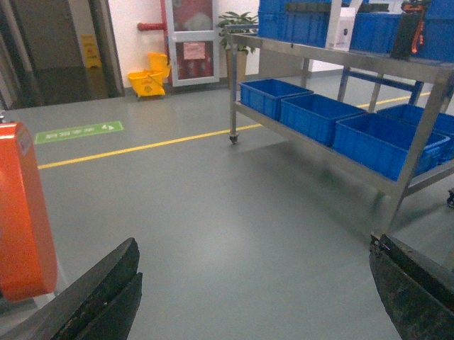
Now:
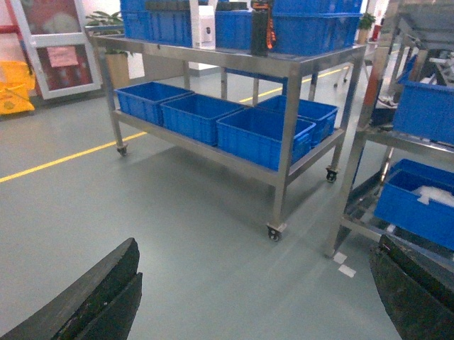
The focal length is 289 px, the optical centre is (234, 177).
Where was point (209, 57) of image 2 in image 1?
[342, 57]
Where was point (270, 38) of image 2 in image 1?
[417, 42]
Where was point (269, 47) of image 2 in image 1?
[414, 51]
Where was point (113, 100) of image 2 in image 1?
[235, 92]
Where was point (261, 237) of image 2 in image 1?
[361, 245]
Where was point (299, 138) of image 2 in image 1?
[428, 150]
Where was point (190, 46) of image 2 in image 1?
[323, 46]
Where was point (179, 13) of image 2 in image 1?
[316, 15]
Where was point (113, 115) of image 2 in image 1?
[233, 105]
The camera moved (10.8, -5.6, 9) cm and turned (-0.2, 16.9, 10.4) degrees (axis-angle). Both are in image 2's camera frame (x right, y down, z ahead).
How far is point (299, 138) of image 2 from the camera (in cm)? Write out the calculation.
Match in image 1: (428, 150)
Lens distortion: small
Without the rotation = (428, 150) rotated by (0.2, -16.9, -10.4) degrees = (316, 130)
Disparity in x = 316 - 299 = 17 px
Pixels from centre = 316 - 234 = 82 px
Depth = (focal length * move right - pixels from centre * move ahead) / disparity = (289 * 10.8 - 82 * 9) / 17 = (3121.2 - 738) / 17 = 2383.2 / 17 = 140.2 cm
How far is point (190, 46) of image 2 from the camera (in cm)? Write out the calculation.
Match in image 1: (323, 46)
Lens distortion: small
Without the rotation = (323, 46) rotated by (0.2, -16.9, -10.4) degrees = (212, 43)
Disparity in x = 212 - 190 = 22 px
Pixels from centre = 212 - 234 = -22 px
Depth = (focal length * move right - pixels from centre * move ahead) / disparity = (289 * 10.8 - (-22) * 9) / 22 = (3121.2 - (-198)) / 22 = 3319.2 / 22 = 150.9 cm
